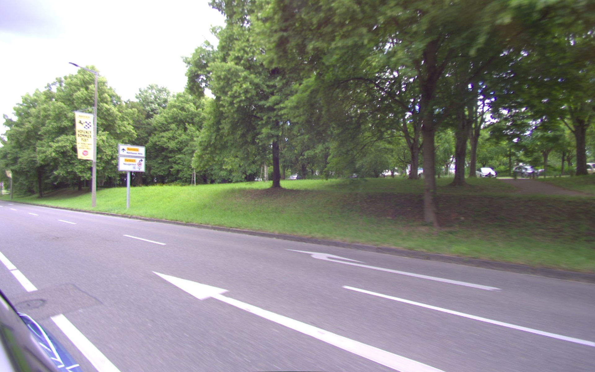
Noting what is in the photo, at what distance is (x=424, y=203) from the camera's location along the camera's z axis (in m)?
11.8

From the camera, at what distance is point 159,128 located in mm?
51905

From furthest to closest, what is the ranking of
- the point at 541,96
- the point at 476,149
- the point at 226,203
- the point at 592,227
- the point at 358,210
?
the point at 476,149
the point at 226,203
the point at 358,210
the point at 541,96
the point at 592,227

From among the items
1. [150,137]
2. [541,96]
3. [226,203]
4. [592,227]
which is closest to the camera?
[592,227]

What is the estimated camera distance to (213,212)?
15.6 metres

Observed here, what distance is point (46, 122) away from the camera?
144ft

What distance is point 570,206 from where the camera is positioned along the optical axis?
30.1 ft

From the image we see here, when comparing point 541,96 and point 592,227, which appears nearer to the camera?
point 592,227

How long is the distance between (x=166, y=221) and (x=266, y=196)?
5.68 meters

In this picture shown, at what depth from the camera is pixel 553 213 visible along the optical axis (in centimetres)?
909

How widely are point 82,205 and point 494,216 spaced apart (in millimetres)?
28797

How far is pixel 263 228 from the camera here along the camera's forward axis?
10.9 meters

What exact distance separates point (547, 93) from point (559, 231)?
413 centimetres

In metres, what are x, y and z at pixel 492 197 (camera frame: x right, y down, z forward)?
(7.12, 0.45, 11.01)

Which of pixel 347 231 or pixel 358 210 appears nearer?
pixel 347 231

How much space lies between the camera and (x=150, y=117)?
61326 mm

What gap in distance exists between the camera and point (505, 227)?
889cm

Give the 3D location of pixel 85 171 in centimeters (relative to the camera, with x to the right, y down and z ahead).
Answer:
(-2593, -162, 3872)

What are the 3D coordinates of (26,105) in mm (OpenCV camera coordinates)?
(-41874, -12184, 48547)

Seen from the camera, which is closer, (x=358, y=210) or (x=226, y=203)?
(x=358, y=210)

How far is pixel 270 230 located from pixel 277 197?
689 centimetres

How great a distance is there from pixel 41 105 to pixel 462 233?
55495 mm

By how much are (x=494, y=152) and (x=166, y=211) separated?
61038 mm
